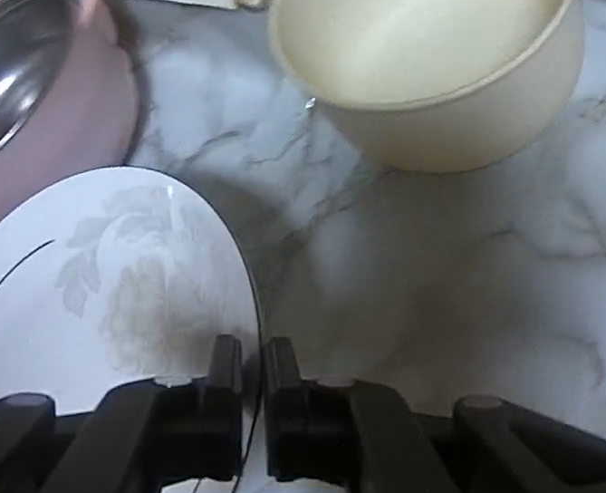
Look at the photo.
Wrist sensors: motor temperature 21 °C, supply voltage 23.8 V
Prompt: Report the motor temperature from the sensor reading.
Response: 21 °C

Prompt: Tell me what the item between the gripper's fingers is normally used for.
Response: It is normally used for serving food.

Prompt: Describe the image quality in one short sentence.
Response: The image is rather soft and grainy, with dim, uneven lighting.

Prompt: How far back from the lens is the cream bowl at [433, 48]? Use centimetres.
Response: 26.7

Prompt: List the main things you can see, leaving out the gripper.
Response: Plate, cream bowl, pink container, marbled surface

